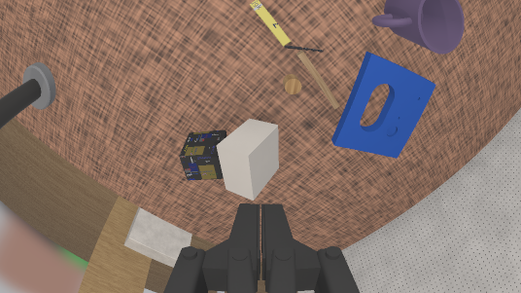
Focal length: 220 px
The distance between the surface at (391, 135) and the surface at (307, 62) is 19.4 centimetres.
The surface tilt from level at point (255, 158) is 59 deg.
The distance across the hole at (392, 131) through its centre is 2.2 centimetres.
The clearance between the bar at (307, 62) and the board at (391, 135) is 1.5 centimetres.
